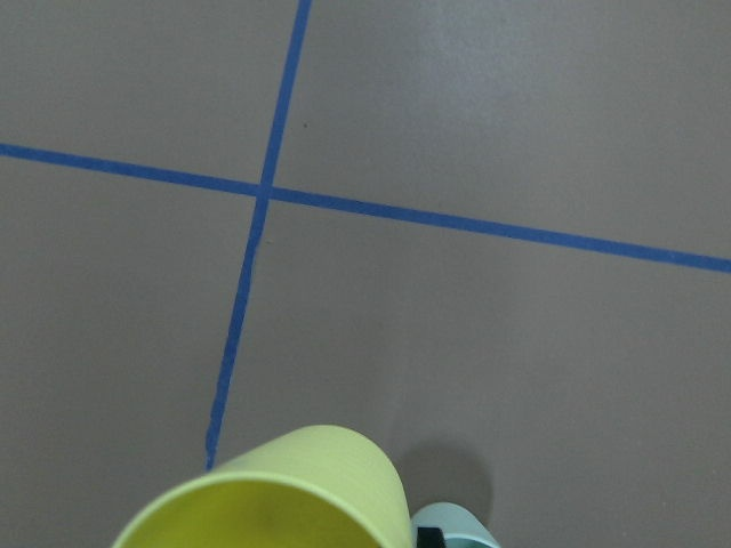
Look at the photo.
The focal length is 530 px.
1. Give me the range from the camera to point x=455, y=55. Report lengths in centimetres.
approximately 40.9 cm
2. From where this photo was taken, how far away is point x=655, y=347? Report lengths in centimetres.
approximately 38.6 cm
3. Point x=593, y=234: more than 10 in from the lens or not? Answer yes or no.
yes
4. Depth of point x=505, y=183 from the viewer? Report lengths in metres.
approximately 0.400 m
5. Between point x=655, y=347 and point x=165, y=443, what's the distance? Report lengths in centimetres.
approximately 37.0 cm
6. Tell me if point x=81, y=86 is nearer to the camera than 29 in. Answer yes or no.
yes
